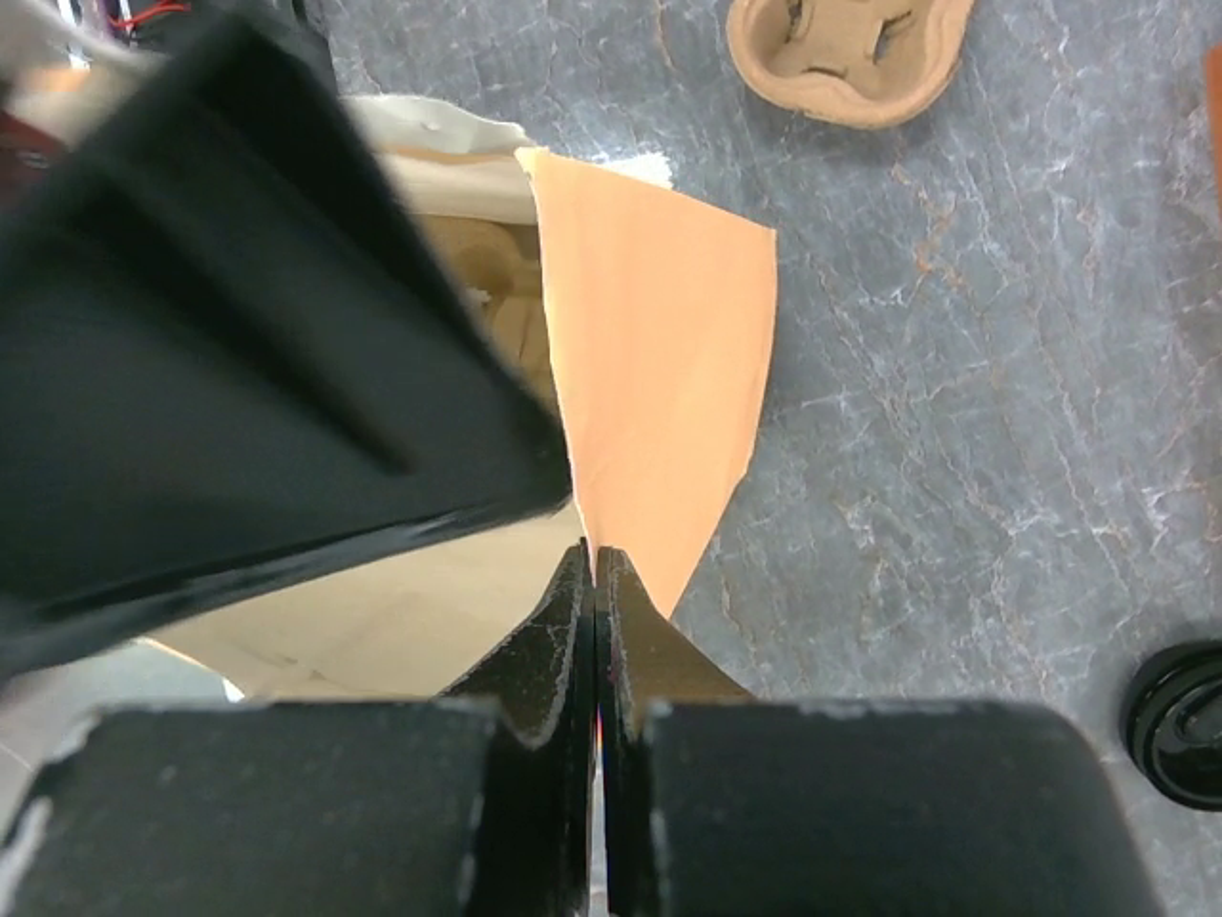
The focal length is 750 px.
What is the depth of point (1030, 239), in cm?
38.7
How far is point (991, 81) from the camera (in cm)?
37.8
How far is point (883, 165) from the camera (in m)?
0.389
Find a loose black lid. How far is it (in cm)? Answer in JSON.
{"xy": [1184, 707], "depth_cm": 38.5}
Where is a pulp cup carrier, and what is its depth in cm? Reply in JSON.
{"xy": [850, 48], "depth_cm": 37.6}
